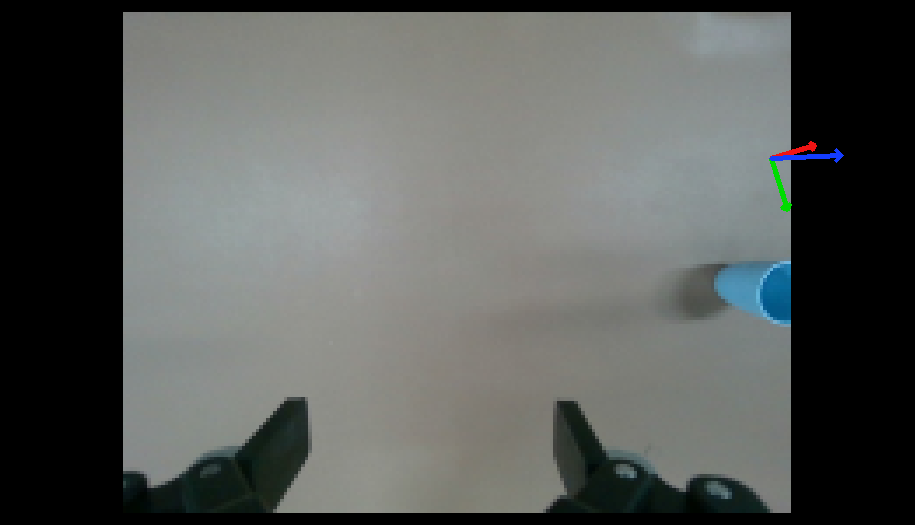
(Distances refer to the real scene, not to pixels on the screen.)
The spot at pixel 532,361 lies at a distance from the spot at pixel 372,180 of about 13.5 inches.
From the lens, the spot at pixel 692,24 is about 22.7 inches away.
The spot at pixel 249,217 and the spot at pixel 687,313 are 25.2 inches apart.
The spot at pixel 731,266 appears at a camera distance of 23.2 inches.
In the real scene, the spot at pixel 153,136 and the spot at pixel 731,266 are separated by 32.4 inches, point to point.
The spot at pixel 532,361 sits 23.7 inches from the camera.
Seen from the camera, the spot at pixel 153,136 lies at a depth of 22.4 inches.
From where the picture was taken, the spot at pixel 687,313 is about 23.8 inches away.
